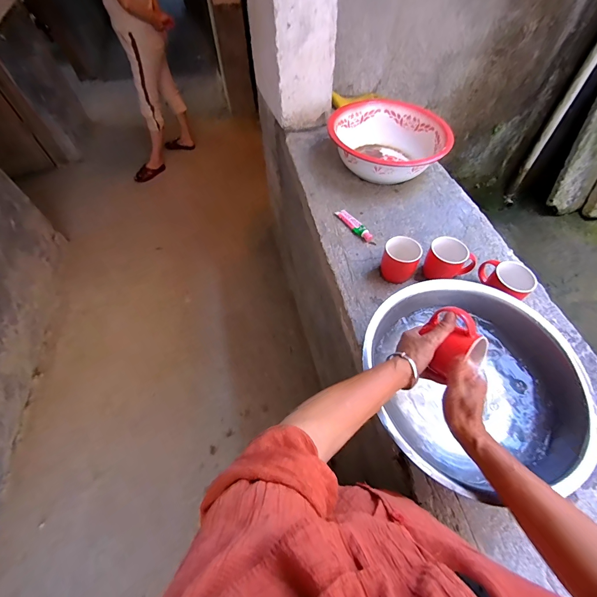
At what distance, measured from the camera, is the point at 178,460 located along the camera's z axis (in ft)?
4.353

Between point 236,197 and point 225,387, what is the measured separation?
1.385 m

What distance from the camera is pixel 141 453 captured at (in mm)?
1338

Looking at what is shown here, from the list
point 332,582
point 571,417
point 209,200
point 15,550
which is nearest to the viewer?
point 332,582

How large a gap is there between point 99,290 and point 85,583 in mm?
1266

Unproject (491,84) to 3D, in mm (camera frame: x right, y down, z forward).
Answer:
(839, -930, 1396)

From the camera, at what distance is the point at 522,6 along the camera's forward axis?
46.82 inches

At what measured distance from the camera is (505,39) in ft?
4.164

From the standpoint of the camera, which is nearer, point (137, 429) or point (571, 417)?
point (571, 417)

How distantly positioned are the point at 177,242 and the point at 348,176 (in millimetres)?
1451

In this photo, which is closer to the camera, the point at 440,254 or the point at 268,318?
the point at 440,254

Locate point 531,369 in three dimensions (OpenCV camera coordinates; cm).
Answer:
(42.9, 13.1, 59.0)

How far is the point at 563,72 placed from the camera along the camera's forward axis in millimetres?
1455

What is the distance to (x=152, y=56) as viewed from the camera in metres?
1.953

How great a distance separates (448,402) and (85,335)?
63.70 inches

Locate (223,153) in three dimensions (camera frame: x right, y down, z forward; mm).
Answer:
(-569, -1094, 2424)

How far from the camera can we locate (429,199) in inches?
36.55

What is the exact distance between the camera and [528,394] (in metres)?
0.562

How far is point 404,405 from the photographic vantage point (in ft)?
1.862

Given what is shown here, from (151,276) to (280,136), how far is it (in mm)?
1156

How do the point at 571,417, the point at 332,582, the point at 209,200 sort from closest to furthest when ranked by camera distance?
the point at 332,582
the point at 571,417
the point at 209,200

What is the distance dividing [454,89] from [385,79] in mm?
348
